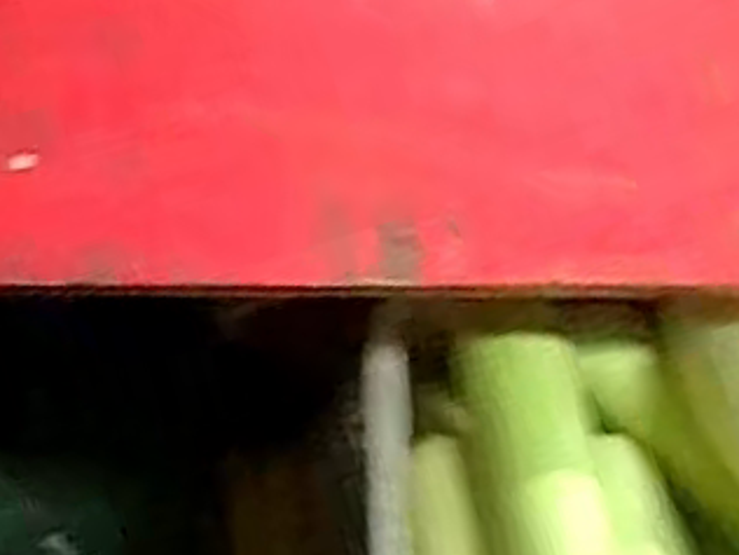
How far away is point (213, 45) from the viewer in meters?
0.67

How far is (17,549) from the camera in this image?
1317 millimetres

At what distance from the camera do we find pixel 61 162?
63.0 cm

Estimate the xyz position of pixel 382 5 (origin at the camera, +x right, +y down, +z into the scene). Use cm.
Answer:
(0.6, -14.3, 69.9)

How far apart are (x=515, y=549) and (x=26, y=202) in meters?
0.32

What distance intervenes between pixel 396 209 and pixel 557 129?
0.321 ft

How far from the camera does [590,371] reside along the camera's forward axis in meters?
0.78

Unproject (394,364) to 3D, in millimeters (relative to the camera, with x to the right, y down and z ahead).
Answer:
(13, 49, 760)

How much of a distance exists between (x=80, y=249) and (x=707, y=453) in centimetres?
36.1

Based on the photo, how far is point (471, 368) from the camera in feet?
2.45

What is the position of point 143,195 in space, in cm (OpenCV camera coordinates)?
(-11.0, -4.0, 63.2)

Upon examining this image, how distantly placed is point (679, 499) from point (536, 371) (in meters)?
0.12

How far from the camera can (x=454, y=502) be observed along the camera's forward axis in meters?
0.75

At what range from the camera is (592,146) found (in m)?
0.68

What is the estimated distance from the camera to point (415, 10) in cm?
70.2

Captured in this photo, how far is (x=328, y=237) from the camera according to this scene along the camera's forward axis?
0.63 m
